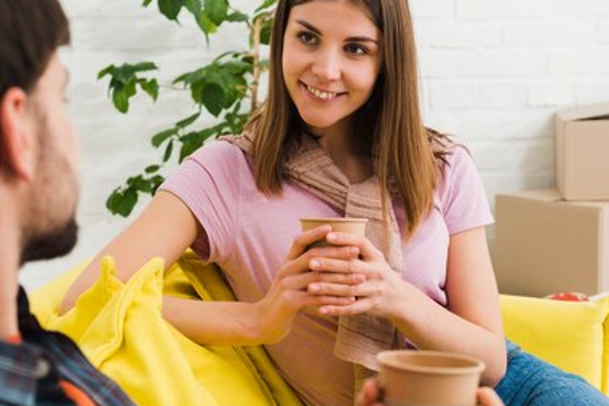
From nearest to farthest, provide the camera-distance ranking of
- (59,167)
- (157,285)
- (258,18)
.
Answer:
(59,167) < (157,285) < (258,18)

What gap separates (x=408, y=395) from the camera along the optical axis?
1016 mm

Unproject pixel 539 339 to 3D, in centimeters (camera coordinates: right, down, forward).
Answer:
(51, 29, 234)

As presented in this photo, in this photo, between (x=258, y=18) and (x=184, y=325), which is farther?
(x=258, y=18)

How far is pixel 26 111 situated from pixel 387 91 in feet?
3.81

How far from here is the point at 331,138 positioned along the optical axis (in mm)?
2097

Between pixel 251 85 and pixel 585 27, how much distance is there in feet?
3.92

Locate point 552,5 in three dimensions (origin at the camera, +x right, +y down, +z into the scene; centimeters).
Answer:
(80, -64, 355)

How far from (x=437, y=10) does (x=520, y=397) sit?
70.0 inches

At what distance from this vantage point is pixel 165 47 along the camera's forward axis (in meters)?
3.30

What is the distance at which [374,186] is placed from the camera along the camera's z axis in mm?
2009

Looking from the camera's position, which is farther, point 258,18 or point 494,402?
point 258,18

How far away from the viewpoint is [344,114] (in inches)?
78.8

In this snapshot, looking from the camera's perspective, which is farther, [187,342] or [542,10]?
[542,10]

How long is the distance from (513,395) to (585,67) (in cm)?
184

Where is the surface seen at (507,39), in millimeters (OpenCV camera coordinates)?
(653, -526, 3538)

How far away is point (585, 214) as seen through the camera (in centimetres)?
312

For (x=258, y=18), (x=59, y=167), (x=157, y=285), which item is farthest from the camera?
(x=258, y=18)

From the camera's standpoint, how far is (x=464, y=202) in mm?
2042

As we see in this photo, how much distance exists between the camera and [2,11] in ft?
2.92

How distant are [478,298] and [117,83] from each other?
137cm

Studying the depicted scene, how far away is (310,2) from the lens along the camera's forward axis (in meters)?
1.98

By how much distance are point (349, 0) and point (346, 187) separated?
13.1 inches
